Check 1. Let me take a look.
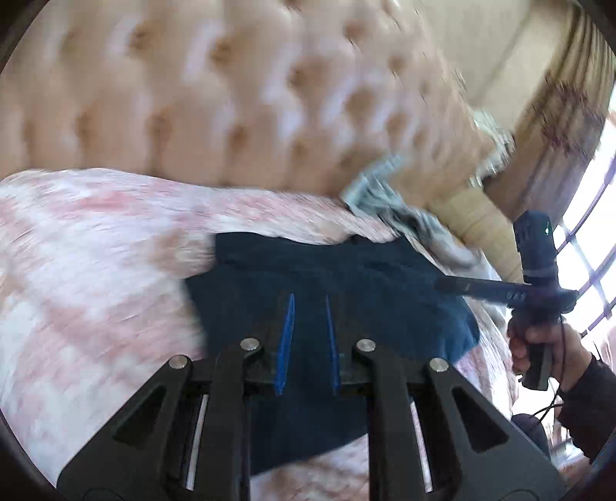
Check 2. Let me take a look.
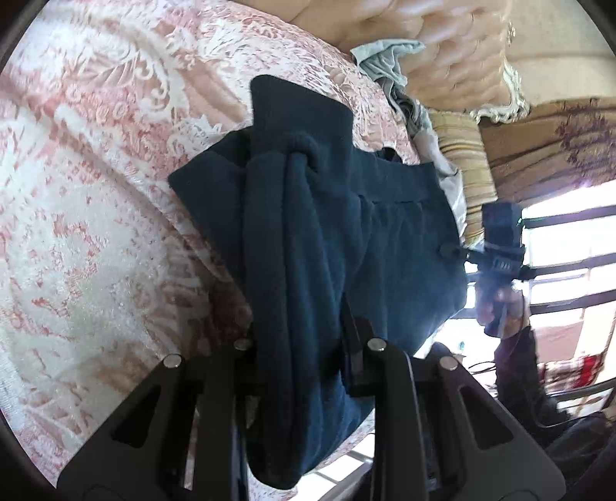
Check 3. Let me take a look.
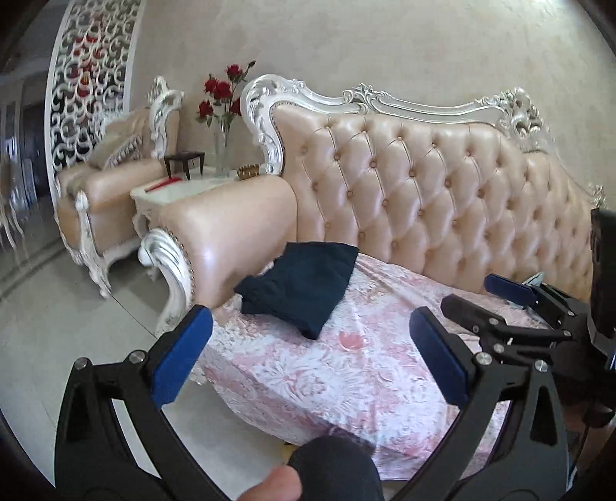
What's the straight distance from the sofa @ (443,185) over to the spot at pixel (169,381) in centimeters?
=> I'd say 85.9 centimetres.
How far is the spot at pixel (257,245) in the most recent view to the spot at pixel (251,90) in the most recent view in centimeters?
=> About 64.2 centimetres, straight-line.
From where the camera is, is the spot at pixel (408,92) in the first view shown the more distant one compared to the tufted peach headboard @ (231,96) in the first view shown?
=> yep
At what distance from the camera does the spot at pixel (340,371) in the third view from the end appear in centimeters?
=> About 6.9 centimetres.
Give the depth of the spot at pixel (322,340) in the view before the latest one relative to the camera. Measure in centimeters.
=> 9.0 centimetres or so.
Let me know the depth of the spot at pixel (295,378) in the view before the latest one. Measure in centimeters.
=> Estimated at 8.0 centimetres.
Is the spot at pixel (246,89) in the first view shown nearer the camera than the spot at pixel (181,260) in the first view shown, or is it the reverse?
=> the spot at pixel (181,260) in the first view shown
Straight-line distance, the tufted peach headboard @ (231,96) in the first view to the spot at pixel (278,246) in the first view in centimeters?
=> Just about 25.1 centimetres.
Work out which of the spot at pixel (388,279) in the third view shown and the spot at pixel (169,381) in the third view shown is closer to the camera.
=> The closer one is the spot at pixel (169,381) in the third view shown.
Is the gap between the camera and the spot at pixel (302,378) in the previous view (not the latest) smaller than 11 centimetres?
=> yep
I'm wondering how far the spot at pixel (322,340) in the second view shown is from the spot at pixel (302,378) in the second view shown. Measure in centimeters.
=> The distance is about 1.8 centimetres.
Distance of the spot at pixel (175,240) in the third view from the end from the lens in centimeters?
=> 23.0 centimetres.
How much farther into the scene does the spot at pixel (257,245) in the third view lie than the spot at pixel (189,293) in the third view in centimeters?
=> My estimate is 17.4 centimetres.
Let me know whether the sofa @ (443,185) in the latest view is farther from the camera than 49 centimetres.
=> yep
